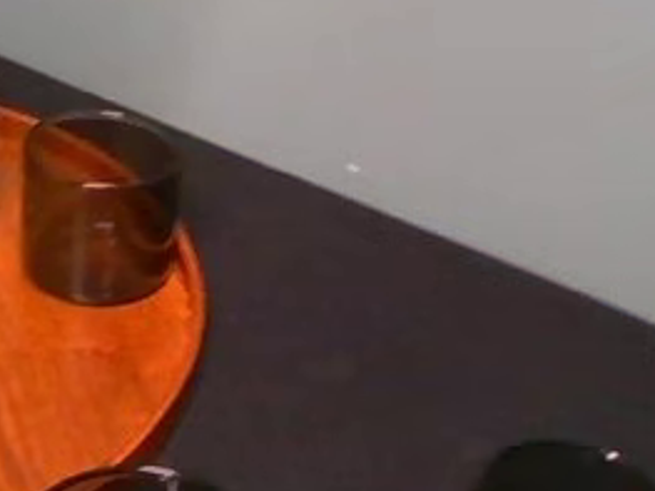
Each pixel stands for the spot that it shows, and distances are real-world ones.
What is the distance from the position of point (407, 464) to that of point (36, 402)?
0.137 m

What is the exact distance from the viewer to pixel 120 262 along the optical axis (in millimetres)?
394

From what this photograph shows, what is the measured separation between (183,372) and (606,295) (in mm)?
239

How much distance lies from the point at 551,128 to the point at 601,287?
85mm

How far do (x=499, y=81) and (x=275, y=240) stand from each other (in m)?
0.134

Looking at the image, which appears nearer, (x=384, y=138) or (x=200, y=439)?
(x=200, y=439)

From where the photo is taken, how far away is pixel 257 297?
1.432 ft

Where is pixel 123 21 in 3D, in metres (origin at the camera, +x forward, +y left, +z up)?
(0.571, 0.120, 0.131)

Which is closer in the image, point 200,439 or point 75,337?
point 200,439

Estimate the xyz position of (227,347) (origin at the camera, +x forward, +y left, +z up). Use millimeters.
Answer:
(402, 41, -42)

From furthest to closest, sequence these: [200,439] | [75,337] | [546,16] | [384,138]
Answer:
1. [384,138]
2. [546,16]
3. [75,337]
4. [200,439]

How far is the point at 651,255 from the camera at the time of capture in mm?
481

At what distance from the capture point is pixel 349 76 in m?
0.517

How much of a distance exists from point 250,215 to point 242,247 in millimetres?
32

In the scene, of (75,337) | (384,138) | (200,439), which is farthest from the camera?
(384,138)

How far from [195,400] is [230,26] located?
0.245 metres

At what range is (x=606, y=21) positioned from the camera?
450 mm

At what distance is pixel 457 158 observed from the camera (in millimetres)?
508

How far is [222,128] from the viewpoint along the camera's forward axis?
56.7 cm

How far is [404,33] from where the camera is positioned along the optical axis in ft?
1.623

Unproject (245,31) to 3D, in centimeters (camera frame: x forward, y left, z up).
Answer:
(53.5, 4.5, 11.7)

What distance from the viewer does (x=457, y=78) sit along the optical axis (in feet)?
1.612

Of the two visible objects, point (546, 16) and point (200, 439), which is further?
point (546, 16)
